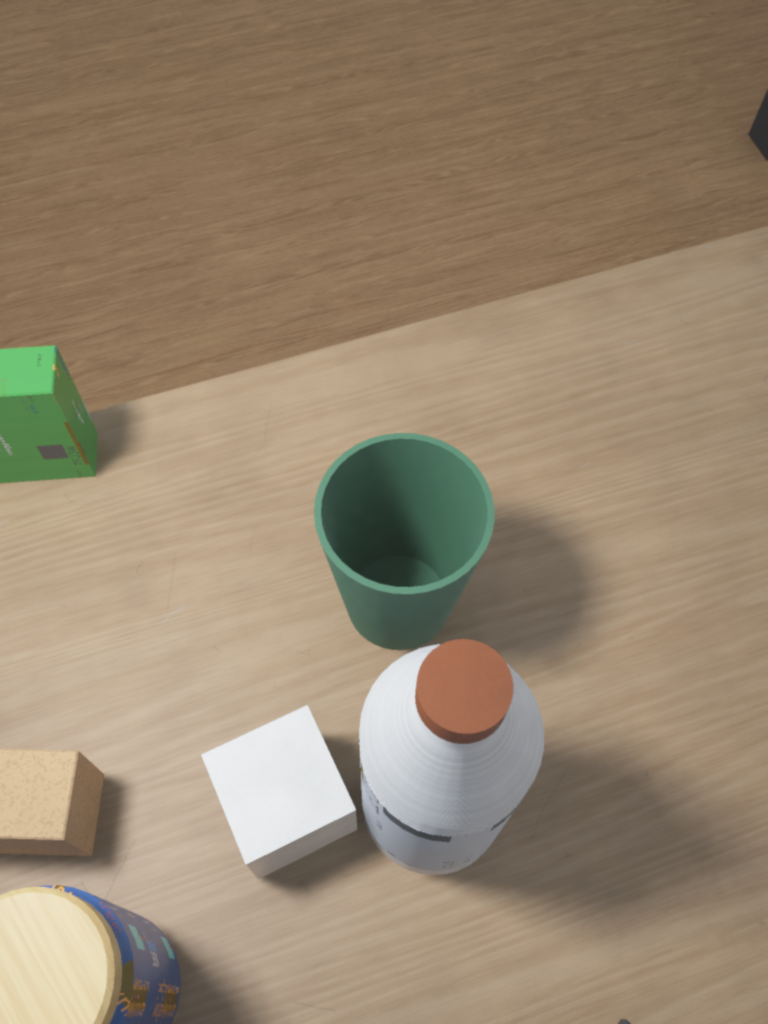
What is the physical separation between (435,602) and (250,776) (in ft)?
0.356

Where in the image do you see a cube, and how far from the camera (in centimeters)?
(281, 792), 42.3 centimeters

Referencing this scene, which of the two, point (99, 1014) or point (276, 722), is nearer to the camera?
point (99, 1014)

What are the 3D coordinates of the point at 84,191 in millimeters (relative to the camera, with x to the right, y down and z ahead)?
(-528, -565, 1757)

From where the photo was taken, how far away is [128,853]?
1.507 feet

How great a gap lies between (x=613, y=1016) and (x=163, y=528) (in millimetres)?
319

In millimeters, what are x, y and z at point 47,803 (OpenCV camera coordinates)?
(-143, 123, 422)

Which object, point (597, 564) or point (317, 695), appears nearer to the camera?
point (317, 695)

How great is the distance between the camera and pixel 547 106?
6.119ft

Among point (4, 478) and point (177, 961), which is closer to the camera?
point (177, 961)

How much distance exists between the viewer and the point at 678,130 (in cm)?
184.0

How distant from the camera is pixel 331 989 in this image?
0.435 metres

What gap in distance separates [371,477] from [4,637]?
20.8cm

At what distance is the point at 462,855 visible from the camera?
0.409 metres

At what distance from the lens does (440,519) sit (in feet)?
1.582

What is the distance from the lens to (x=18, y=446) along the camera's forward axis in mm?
513

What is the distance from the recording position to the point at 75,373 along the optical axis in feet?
5.192

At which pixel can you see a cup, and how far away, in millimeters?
(402,534), 507 millimeters

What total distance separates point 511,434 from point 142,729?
0.834ft
